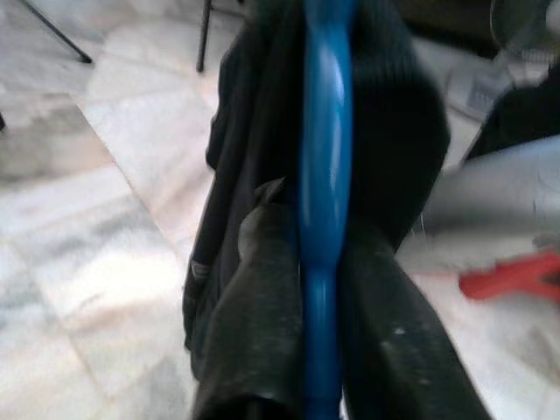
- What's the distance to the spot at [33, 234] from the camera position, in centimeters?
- About 82.0cm
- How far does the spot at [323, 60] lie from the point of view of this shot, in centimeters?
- About 6.9cm
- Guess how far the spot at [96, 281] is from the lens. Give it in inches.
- About 31.0in
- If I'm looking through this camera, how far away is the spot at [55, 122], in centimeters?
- About 96.9cm
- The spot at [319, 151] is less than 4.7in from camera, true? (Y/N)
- Y
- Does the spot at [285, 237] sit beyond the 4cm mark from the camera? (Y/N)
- Y
